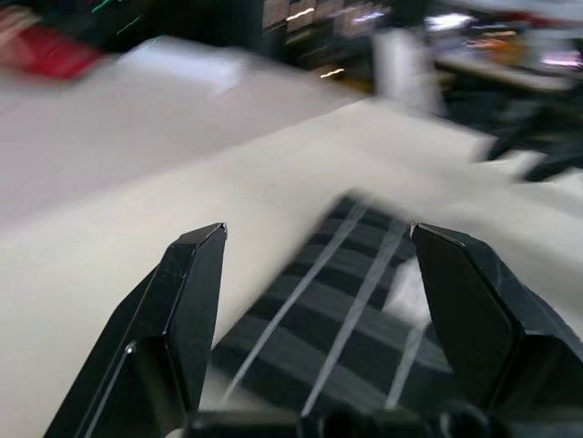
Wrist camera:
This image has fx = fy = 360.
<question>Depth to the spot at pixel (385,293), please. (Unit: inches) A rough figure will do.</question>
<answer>10</answer>
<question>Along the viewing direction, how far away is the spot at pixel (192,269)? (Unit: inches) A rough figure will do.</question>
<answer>3</answer>
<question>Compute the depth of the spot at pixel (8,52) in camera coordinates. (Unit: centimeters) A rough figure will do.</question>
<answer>49</answer>
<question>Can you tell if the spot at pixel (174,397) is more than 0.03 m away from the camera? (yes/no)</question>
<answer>yes</answer>
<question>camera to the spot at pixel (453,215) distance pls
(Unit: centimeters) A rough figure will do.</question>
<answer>38</answer>
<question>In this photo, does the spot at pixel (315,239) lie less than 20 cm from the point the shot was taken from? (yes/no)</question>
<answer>no</answer>
